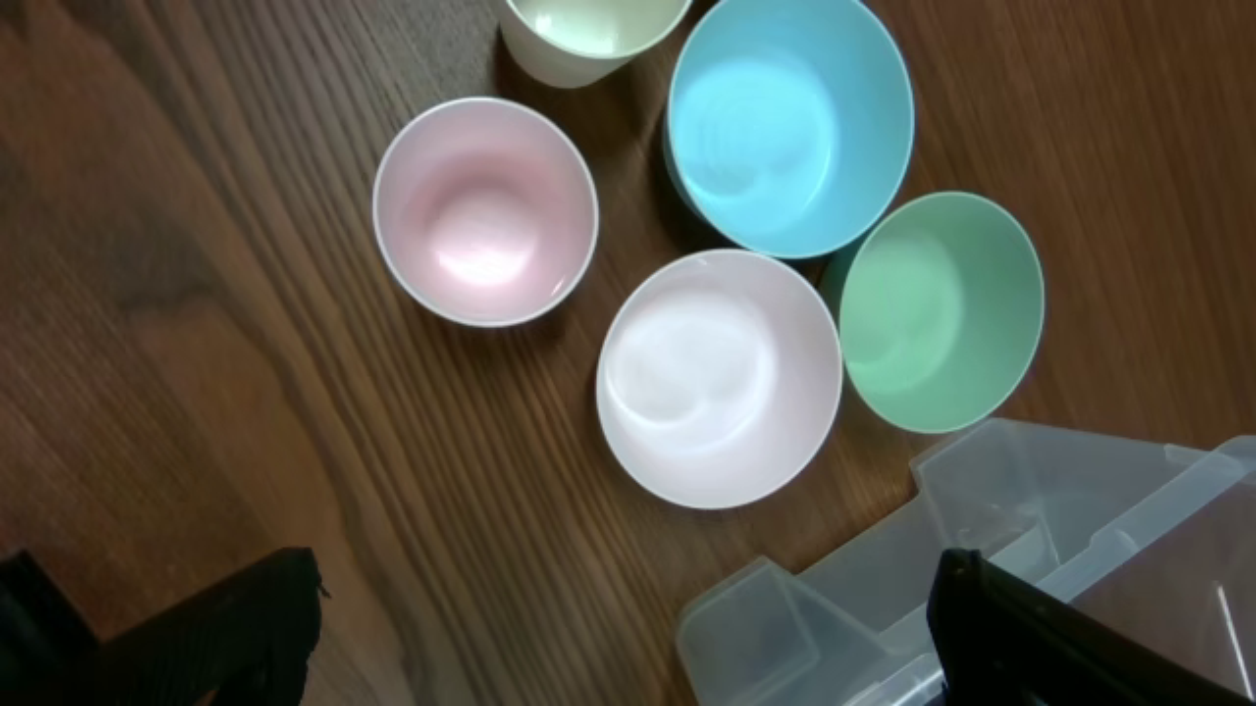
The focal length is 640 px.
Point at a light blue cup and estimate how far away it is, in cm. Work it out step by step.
Location: (791, 116)
Edge pixels: (668, 129), (913, 129)
Apparent size = 913 - 668 = 245 px
Actual size ≈ 11.4 cm
Depth = focal length × actual size / apparent size = 640 × 11.4 / 245 = 29.8 cm
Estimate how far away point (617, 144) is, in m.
0.31
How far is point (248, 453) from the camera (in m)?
0.29
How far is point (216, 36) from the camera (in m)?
0.26
